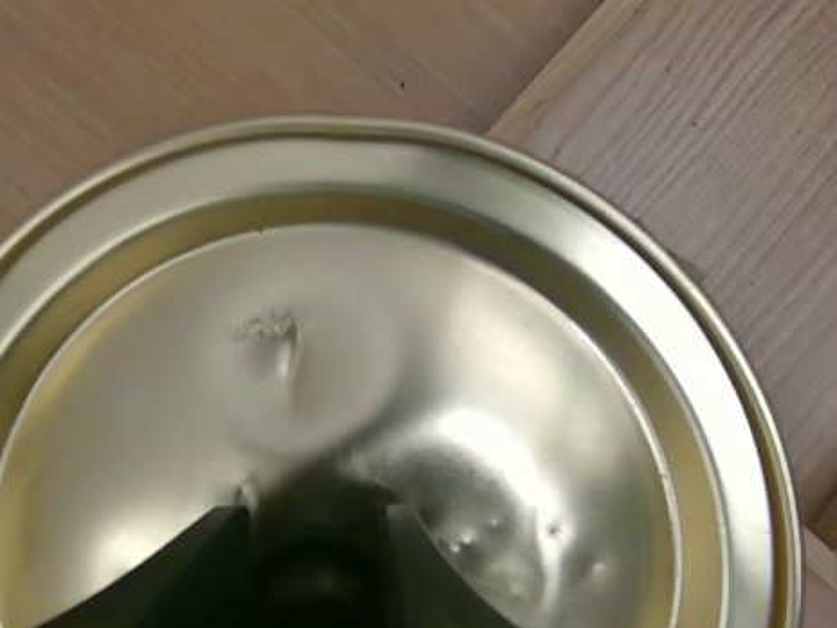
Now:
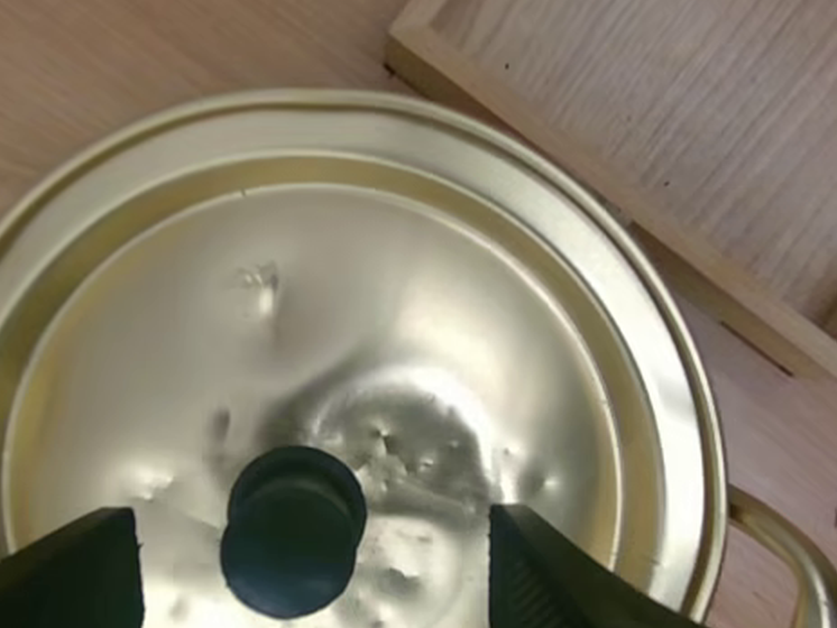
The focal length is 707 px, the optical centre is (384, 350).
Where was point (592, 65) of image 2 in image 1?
hidden
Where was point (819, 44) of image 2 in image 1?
[813, 256]
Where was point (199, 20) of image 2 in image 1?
hidden
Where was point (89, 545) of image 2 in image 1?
on the gripper
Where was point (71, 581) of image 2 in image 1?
on the gripper
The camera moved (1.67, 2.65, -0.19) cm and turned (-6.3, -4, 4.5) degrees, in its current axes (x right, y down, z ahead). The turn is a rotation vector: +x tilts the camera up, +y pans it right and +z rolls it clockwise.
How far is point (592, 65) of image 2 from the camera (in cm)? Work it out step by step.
Match in image 1: hidden, so can't triangulate
Depth ≈ 20.2 cm
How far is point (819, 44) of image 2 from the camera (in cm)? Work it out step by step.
Match in image 1: (813, 256)
Lens distortion: small
Corrected for the turn = (813, 256) rotated by (6.3, 4, -4.5) degrees = (883, 131)
Parallax in y = 131 - 44 = 87 px
Pixels from centre = 131 - 350 = -219 px
Depth = (focal length × move down - pixels from centre × move ahead) / parallax = (707 × 2.65 - (-219) × (-0.19)) / 87 = (1873.55 - 41.61) / 87 = 1831.94 / 87 = 21.1 cm
